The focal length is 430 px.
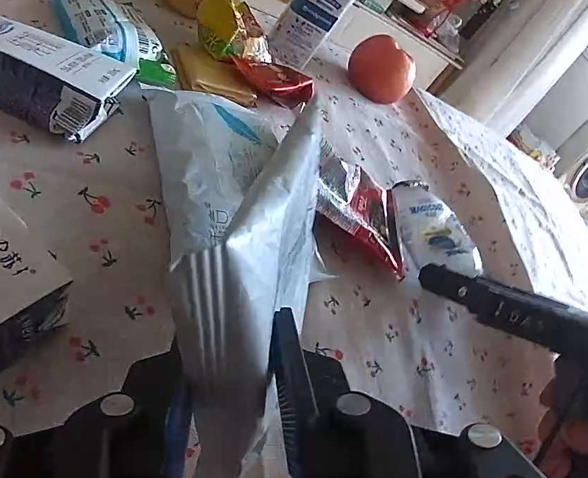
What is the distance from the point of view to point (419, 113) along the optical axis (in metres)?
0.522

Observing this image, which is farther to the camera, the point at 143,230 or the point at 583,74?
the point at 583,74

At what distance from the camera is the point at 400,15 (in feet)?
5.063

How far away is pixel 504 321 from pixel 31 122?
0.272m

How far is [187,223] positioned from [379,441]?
15.1 centimetres

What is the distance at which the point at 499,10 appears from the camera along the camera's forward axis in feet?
5.307

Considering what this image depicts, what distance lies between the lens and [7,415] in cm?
11.8

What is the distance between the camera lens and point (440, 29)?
5.194 feet

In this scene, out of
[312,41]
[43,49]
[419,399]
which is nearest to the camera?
[43,49]

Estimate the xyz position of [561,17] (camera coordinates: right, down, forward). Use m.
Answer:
(1.196, -0.912, 1.406)

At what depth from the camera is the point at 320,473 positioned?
0.217 feet

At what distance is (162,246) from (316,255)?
90mm

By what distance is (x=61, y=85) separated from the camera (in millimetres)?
180

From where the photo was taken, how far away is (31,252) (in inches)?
5.03

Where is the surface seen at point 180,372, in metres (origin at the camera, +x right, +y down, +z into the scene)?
(-0.024, 0.029, 0.088)

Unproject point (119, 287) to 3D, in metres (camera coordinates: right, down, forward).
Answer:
(-0.075, 0.022, 0.175)

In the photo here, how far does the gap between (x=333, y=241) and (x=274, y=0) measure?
135.1 cm

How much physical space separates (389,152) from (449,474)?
0.367 meters

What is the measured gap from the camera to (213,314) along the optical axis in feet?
0.289

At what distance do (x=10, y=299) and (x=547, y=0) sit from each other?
6.707 ft

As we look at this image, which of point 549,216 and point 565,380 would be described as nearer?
point 565,380

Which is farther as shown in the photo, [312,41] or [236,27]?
[312,41]

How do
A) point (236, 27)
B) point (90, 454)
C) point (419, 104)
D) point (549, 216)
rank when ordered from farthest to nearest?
point (549, 216)
point (419, 104)
point (236, 27)
point (90, 454)
